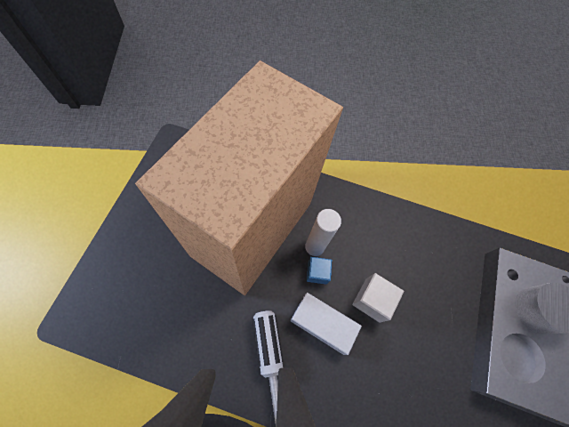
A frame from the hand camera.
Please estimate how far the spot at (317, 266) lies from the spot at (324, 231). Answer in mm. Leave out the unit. 60
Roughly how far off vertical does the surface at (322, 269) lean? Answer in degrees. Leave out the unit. 90
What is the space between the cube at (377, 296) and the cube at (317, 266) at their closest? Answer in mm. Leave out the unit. 34
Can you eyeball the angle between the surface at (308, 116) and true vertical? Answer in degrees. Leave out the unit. 90
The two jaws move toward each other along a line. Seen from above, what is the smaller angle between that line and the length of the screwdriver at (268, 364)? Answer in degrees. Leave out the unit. 81
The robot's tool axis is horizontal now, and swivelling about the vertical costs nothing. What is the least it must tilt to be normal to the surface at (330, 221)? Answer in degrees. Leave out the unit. 90
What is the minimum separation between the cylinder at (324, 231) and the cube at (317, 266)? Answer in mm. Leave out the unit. 7
